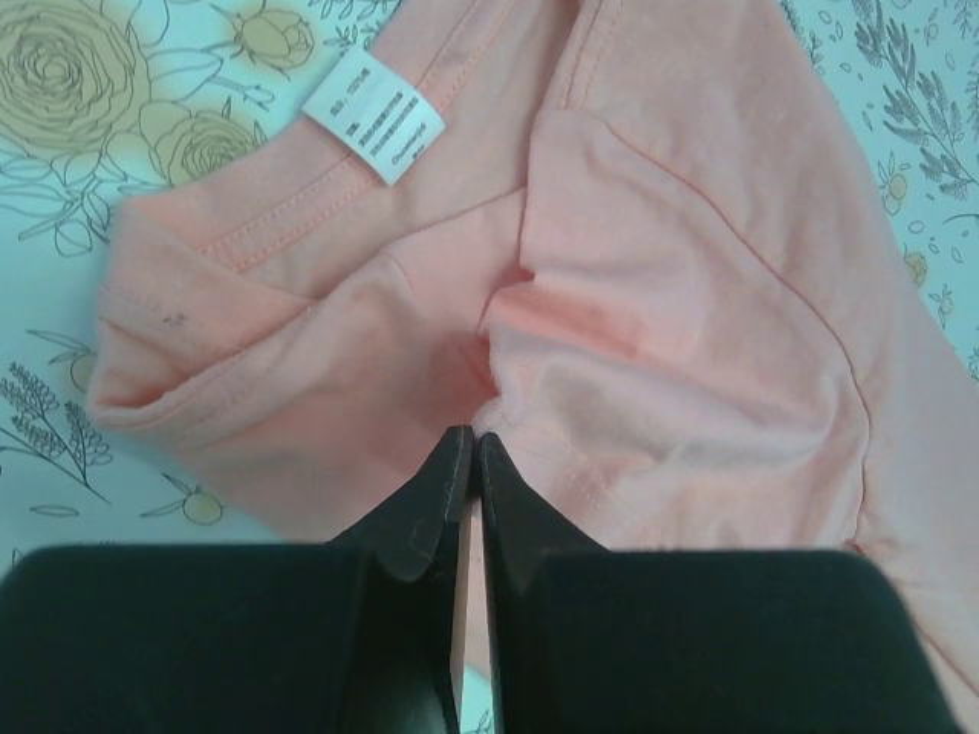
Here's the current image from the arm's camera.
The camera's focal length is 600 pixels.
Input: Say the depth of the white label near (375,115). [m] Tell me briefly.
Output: The white label near (375,115) appears at a camera distance of 0.17 m.
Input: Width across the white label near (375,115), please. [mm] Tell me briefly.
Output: To grasp the white label near (375,115), the gripper must open about 33 mm.
